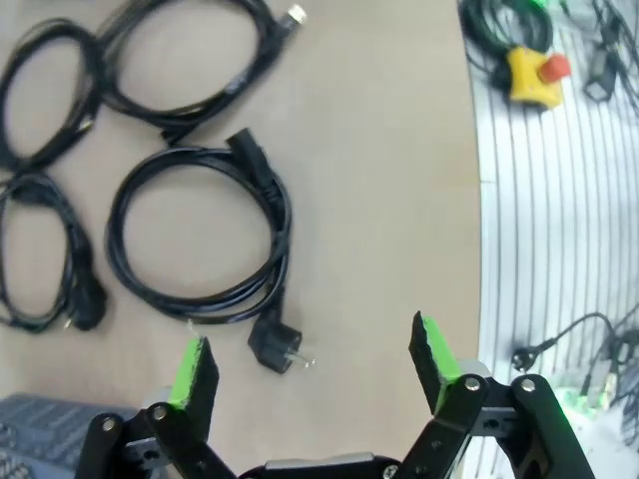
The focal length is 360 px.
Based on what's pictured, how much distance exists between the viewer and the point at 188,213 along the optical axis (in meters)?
0.288

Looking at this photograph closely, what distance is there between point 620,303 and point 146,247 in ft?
2.298

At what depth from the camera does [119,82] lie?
11.13 inches

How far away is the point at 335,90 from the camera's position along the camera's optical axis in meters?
0.295

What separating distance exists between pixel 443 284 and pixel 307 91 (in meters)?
0.205

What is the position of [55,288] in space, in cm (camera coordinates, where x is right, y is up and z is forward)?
(-25.4, -4.2, 28.0)

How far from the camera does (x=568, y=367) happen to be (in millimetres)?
458

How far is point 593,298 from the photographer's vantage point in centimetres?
46.3

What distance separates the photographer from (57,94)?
278mm

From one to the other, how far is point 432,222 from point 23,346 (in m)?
0.428

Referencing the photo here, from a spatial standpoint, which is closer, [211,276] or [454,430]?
[454,430]

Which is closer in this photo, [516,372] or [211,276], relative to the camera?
[211,276]

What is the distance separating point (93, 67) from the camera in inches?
10.60

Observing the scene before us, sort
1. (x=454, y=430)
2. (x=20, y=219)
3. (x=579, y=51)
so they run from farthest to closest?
1. (x=579, y=51)
2. (x=20, y=219)
3. (x=454, y=430)

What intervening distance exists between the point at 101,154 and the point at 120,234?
0.078 metres

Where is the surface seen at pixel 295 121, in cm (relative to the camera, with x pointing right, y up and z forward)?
(-2.1, 10.4, 29.3)

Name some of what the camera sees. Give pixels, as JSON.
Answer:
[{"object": "mains-plug cable", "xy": [287, 225]}]

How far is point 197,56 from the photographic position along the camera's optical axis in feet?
0.943
